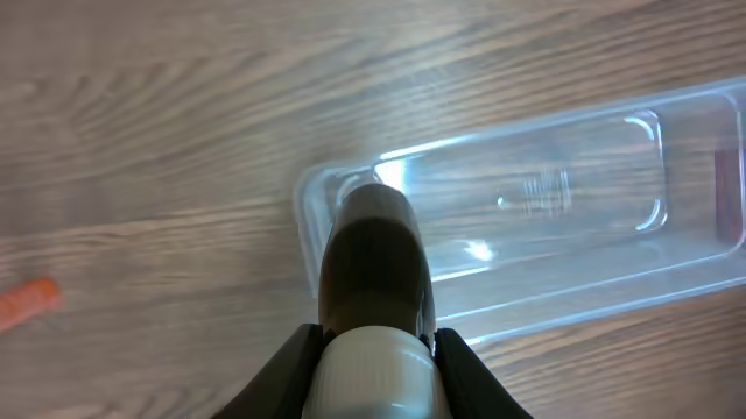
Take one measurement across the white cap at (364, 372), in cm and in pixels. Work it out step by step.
Physical span ≈ 2.5 cm
Endpoints: (315, 372), (438, 372)
Span in pixels = 438 − 315 = 123 px
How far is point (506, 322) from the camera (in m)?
0.351
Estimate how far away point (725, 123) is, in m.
0.335
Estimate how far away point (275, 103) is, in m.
0.313
